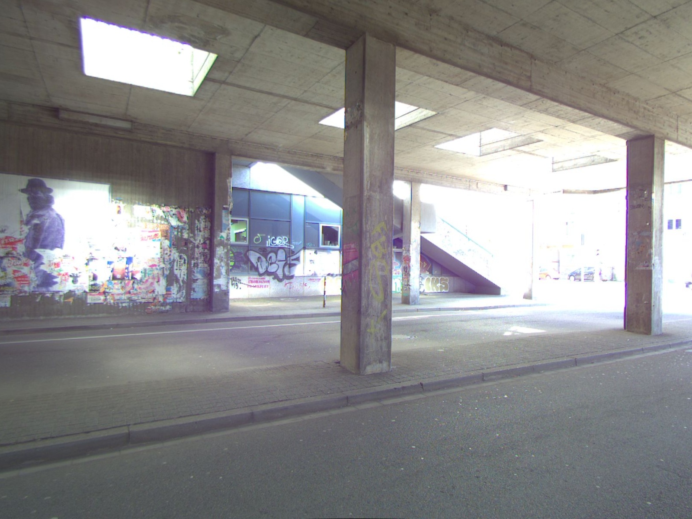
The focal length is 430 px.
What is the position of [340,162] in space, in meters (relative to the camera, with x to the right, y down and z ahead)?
(-0.07, -1.19, 5.49)

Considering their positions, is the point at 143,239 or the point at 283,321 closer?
the point at 283,321

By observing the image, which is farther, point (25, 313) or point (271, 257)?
point (271, 257)

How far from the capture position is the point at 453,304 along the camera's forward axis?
15602mm

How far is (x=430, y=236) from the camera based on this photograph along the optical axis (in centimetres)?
1862

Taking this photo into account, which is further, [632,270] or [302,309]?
[302,309]

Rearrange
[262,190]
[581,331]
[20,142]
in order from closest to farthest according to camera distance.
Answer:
[581,331] → [20,142] → [262,190]

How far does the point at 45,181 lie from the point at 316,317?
738 centimetres

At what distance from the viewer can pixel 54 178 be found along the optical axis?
1068cm

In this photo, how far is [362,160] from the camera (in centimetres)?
523

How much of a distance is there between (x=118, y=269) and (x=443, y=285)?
15.0m

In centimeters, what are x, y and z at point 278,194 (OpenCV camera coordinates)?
(-268, -251, 1714)

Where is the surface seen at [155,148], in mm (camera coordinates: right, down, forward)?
(-5164, -2886, 11793)

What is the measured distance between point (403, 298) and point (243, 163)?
7832 mm

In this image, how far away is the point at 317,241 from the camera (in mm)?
18001

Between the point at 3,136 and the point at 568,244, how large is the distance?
2142 inches

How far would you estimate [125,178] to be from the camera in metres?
11.4

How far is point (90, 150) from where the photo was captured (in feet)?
36.2

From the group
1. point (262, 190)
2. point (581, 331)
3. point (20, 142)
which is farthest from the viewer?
point (262, 190)

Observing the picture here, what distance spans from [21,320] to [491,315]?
38.3 ft

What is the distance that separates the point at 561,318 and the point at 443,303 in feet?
14.8

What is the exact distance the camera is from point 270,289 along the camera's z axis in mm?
17010

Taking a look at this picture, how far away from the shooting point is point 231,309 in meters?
12.4
